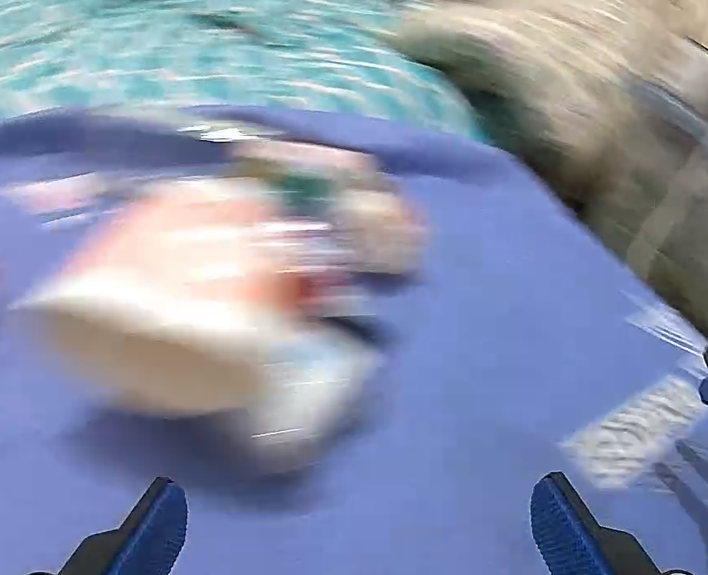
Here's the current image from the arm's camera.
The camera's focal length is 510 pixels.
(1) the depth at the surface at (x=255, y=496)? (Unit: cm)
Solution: around 18.4 centimetres
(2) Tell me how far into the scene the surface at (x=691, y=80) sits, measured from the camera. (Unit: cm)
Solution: around 52.7 centimetres
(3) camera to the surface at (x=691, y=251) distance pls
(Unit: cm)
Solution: around 59.6 centimetres
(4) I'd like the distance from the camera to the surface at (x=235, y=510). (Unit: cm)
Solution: around 17.6 centimetres
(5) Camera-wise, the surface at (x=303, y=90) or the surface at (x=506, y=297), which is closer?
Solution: the surface at (x=506, y=297)
